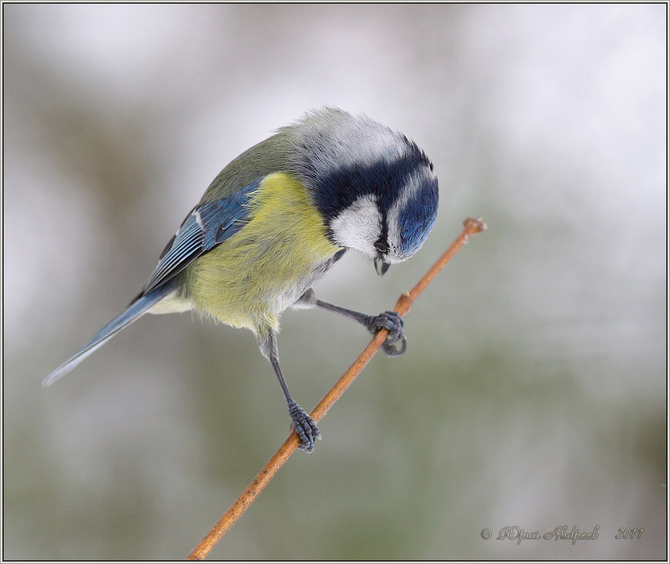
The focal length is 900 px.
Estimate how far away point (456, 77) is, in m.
0.307
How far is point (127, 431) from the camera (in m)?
0.303
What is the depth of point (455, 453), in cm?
27.9
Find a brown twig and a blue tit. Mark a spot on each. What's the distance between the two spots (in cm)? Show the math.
Brown twig: at (327, 401), depth ≈ 19.4 cm
Blue tit: at (292, 233), depth ≈ 21.7 cm
Difference in the image plane ≈ 3.8 cm
Depth difference = 21.7 - 19.4 = 2.3 cm
Total distance = √(difference in the image plane² + depth difference²) = √(3.8² + 2.3²) = 4.4 cm
